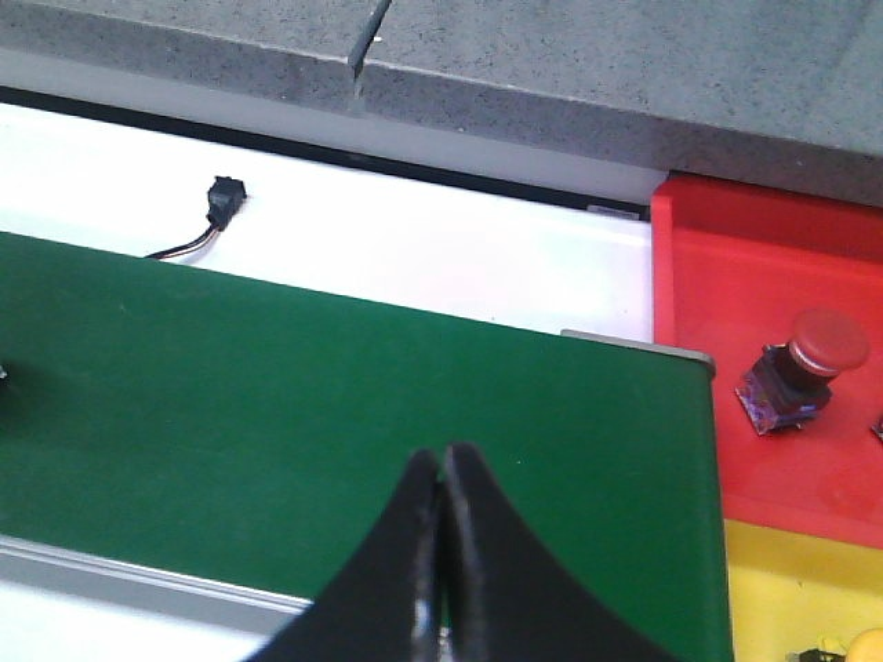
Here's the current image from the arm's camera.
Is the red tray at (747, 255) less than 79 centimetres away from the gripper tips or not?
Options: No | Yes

Yes

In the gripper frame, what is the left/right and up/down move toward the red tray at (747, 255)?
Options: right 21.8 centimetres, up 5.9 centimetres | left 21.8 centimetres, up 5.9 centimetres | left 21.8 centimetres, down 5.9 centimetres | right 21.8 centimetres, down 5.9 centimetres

right 21.8 centimetres, down 5.9 centimetres

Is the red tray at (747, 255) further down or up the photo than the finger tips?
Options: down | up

up

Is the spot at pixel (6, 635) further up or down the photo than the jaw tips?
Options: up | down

down

